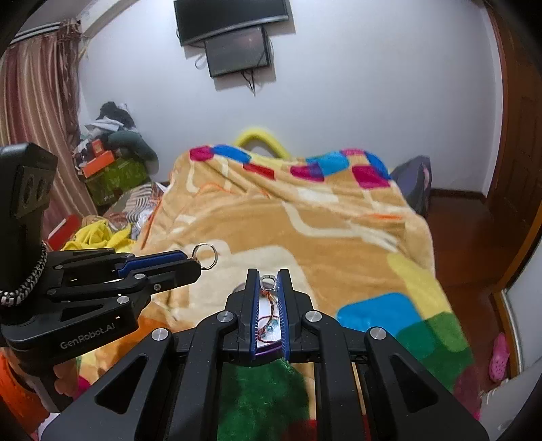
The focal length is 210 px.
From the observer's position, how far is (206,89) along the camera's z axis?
3.919 ft

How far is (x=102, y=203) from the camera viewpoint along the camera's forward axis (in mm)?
1416

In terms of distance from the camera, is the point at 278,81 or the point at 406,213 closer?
the point at 406,213

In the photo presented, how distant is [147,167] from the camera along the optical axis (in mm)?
1665

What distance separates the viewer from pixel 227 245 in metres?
0.345

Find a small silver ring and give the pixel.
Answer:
[268,282]

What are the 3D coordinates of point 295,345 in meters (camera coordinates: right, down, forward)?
(0.012, 0.045, 0.067)

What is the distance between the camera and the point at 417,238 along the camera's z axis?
378 mm

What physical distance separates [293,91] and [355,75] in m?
0.416

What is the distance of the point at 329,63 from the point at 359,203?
1.027 metres

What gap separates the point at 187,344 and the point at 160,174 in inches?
75.98

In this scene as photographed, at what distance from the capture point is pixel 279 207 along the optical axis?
39.5 cm

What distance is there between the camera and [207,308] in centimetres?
25.8

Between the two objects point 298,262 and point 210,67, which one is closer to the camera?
point 298,262

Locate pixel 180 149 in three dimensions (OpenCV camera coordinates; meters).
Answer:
(-0.671, -0.599, 1.519)

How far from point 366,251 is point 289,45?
4.254ft

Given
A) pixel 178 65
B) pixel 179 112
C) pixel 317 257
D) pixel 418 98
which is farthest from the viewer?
pixel 179 112

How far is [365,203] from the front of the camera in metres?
0.516
